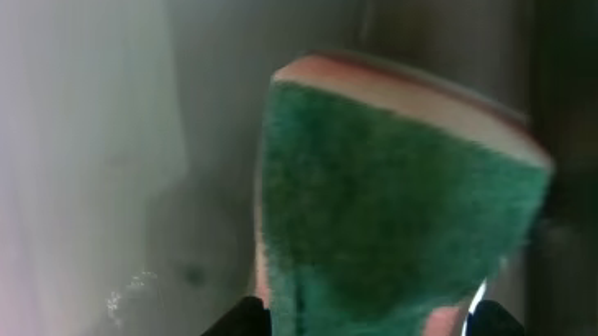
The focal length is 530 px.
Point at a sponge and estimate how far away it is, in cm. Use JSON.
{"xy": [405, 174], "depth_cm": 8.5}
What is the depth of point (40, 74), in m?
0.14
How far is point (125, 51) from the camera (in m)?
0.13
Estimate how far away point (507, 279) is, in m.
0.12
